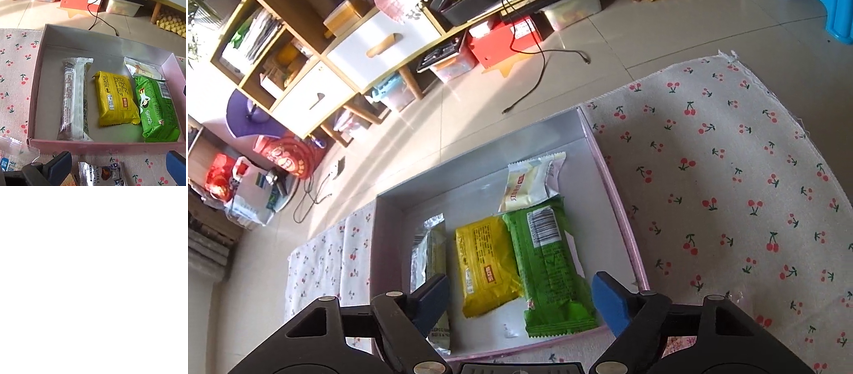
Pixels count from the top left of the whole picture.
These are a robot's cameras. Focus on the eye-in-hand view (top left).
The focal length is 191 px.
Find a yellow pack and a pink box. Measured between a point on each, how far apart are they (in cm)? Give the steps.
Yellow pack: pixel (116, 99), depth ≈ 26.0 cm
Pink box: pixel (110, 147), depth ≈ 21.0 cm
Offset in the image plane ≈ 5.6 cm
Depth offset = 26.0 − 21.0 = 5.0 cm
Distance = √(offset in the image plane² + depth offset²) = √(5.6² + 5.0²) = 7.5 cm
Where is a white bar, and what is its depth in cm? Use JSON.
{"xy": [76, 99], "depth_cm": 22.6}
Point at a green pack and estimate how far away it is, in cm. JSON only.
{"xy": [156, 112], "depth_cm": 25.2}
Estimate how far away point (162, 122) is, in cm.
24.4
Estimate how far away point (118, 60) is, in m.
0.339
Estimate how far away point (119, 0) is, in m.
0.945
